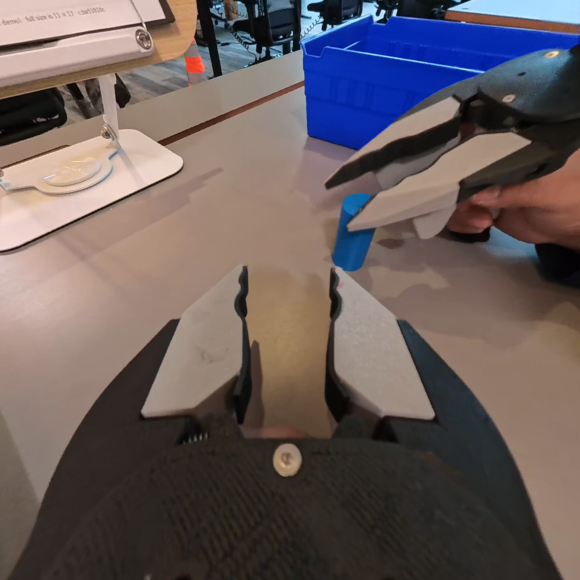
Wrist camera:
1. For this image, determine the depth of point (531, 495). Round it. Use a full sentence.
The distance from the camera to point (531, 495) comes out to 5 inches.
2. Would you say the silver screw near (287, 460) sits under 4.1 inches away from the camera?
yes
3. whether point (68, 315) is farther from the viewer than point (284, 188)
no
